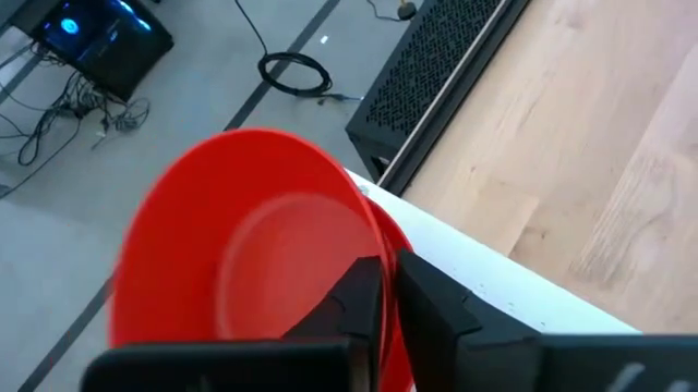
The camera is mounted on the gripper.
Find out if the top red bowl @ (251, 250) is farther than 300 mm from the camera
no
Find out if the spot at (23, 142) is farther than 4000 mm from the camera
no
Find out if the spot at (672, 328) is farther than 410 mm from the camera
no
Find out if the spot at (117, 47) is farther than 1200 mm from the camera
yes
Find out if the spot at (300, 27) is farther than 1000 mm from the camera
yes
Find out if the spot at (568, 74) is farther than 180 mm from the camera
yes
